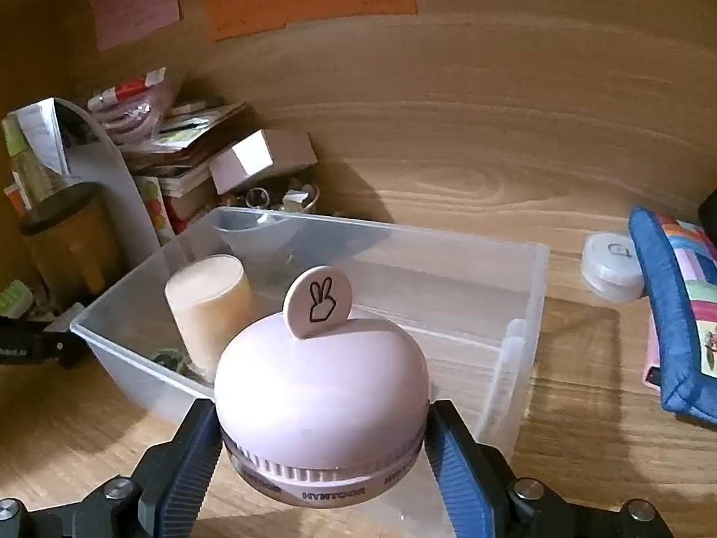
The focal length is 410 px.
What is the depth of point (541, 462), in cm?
18.7
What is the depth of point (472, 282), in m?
0.25
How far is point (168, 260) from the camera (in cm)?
29.1
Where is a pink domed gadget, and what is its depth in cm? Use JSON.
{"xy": [325, 386], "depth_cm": 9.3}
